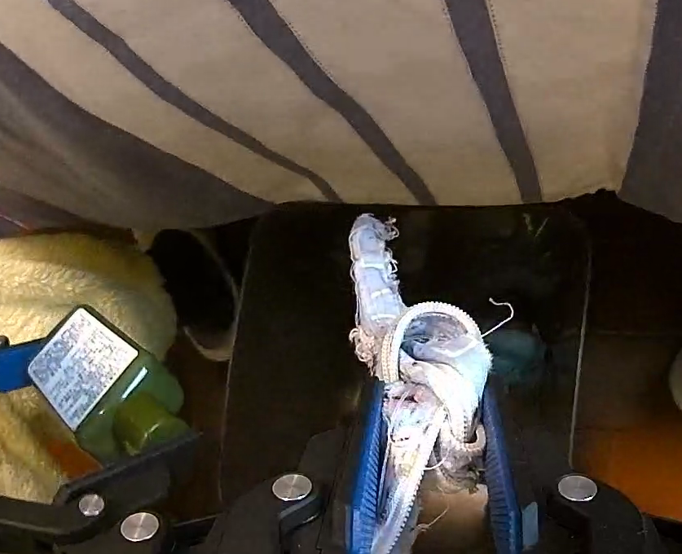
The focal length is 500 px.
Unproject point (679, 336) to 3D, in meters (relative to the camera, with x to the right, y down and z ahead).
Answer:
(0.304, 0.056, 0.379)

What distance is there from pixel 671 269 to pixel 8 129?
1.664 feet

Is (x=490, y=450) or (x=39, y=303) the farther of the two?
(x=39, y=303)

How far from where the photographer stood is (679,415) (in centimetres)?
36.6

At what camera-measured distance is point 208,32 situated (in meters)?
0.128

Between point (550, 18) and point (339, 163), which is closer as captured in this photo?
point (550, 18)

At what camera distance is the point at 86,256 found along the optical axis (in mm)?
391

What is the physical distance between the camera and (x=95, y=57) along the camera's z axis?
14.2 cm

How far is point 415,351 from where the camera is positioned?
0.125 metres

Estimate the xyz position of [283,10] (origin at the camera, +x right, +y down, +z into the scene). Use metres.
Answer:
(-0.017, -0.068, 0.116)

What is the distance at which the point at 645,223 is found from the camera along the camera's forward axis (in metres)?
0.400

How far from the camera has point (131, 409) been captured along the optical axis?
0.147m

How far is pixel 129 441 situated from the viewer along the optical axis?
0.140 meters

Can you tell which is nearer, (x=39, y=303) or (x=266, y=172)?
(x=266, y=172)

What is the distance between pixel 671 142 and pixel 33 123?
0.261 m

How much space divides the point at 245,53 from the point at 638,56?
0.109 m

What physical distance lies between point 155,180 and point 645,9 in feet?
0.787

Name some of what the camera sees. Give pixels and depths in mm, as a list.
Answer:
- black bin (280, 323): 320 mm
- green bottle (101, 380): 152 mm
